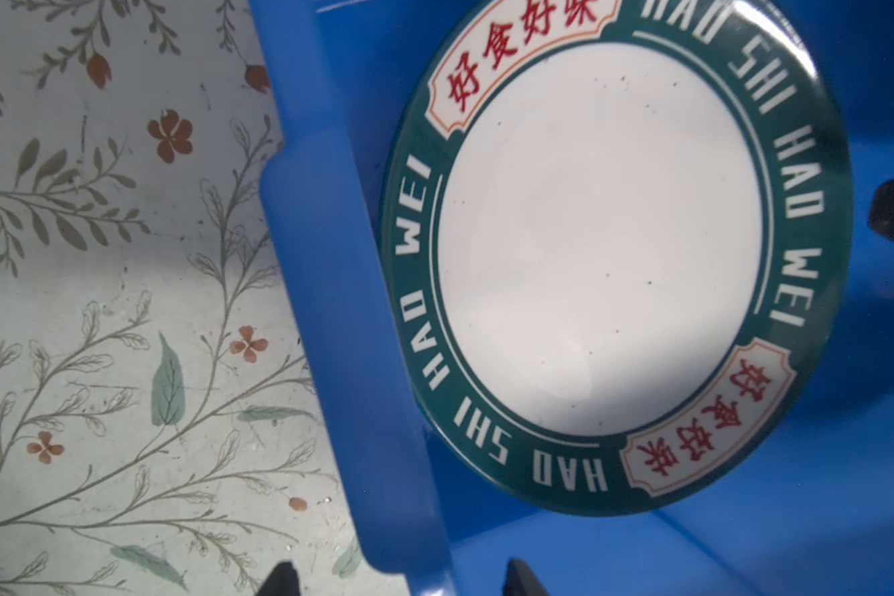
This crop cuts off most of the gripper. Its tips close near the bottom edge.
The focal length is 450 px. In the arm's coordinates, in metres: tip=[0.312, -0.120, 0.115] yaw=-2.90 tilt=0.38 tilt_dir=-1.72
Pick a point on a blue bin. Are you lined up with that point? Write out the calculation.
Blue bin: pixel (867, 536)
Spot straight below the gripper: (388, 568)
Error right in the image ≈ 0.170 m
Error up in the image ≈ -0.023 m, after correcting for the viewing angle (in raw pixels, the point is above the landing spot)
Image right, in the arm's axes = (cos(yaw), sin(yaw)) = (cos(-2.90), sin(-2.90)) = (-0.971, -0.239)
Image up, in the arm's axes = (-sin(yaw), cos(yaw)) = (0.239, -0.971)
Move = error right · image right + error up · image up = 0.170 · (-0.971, -0.239) + (-0.023) · (0.239, -0.971) = (-0.171, -0.018) m
Goal = tip + move = (0.312, -0.120) + (-0.171, -0.018) = (0.141, -0.138) m
Distance to move = √((-0.171)² + (-0.018)²) = 0.172 m
Lined up (within 0.02 m)? 0.172 ≥ 0.02, so no
